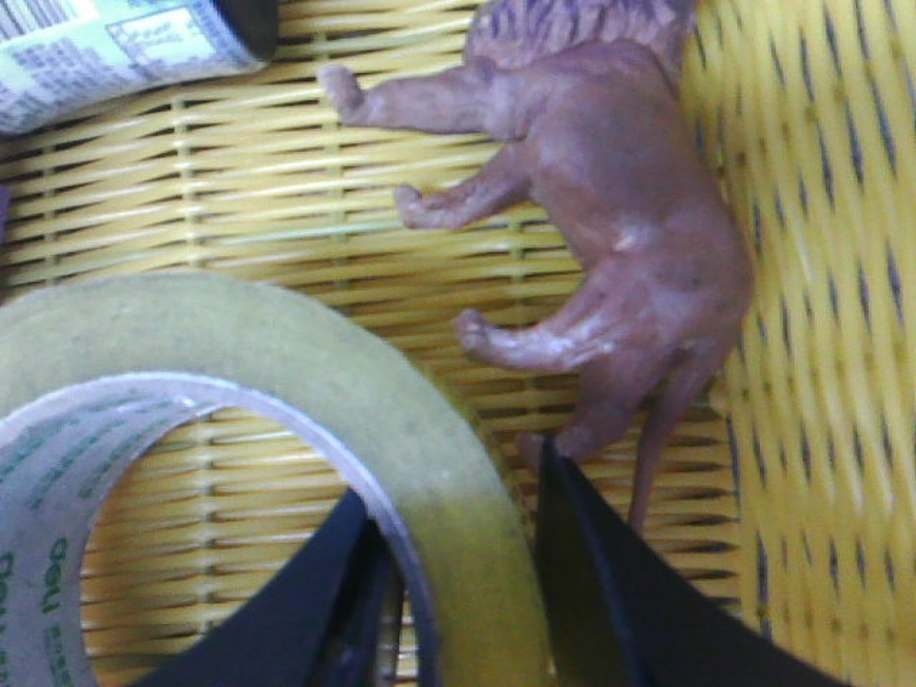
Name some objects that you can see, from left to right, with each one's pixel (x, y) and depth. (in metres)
brown plastic animal figurine: [581, 96], 0.122 m
yellow wicker basket: [787, 497], 0.128 m

